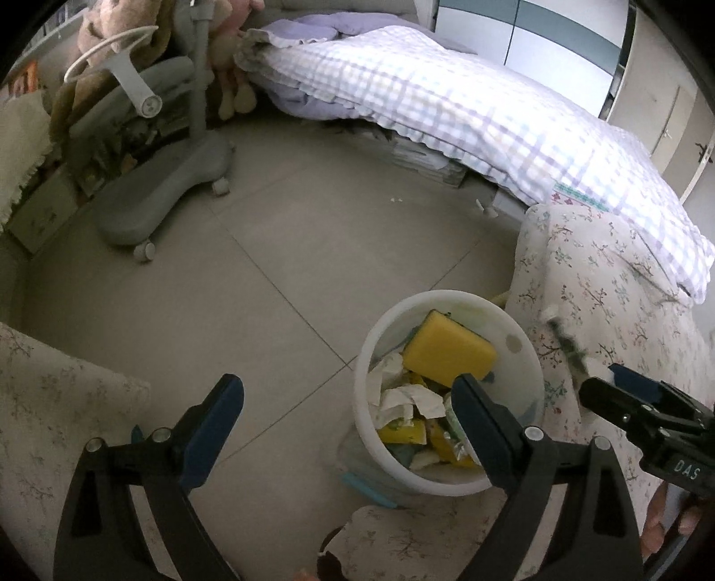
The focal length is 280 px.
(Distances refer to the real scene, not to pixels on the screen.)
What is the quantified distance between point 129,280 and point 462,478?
0.826 m

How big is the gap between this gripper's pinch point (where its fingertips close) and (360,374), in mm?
71

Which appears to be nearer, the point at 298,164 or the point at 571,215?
the point at 571,215

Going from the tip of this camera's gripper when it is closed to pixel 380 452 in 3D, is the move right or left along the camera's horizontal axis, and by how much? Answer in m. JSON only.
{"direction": "right", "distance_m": 0.022}

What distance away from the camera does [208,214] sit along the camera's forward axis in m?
0.699

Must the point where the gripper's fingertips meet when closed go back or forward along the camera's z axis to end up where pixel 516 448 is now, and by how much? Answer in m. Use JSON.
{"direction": "back", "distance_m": 0.070}

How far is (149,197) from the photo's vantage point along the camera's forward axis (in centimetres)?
60.1

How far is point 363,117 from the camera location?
66.3 centimetres

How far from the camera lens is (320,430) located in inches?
17.27

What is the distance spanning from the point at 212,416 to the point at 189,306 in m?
0.570

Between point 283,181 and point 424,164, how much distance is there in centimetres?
46.1

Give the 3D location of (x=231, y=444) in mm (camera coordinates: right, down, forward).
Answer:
(-213, 258, 411)

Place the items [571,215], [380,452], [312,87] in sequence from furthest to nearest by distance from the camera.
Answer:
[312,87] → [571,215] → [380,452]

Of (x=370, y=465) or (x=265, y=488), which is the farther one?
(x=265, y=488)

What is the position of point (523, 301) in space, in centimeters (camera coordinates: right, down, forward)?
(25.2, 0.0, 34.3)

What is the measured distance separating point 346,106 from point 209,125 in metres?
0.816

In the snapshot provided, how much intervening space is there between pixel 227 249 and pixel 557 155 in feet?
2.517

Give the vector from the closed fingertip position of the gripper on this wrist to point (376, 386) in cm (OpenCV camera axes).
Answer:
(2.5, 4.3, 11.0)

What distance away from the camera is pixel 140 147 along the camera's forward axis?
827 millimetres

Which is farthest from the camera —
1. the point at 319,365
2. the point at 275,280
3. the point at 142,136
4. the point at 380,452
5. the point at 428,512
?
the point at 142,136

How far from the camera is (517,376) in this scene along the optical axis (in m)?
0.232

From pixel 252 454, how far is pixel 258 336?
232 millimetres

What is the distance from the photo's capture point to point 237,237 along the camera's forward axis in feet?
2.150

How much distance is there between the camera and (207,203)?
0.726 metres

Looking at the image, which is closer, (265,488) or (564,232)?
(564,232)

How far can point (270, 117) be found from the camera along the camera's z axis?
107.3cm

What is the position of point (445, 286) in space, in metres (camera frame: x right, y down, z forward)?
(0.222, -0.033, 0.609)
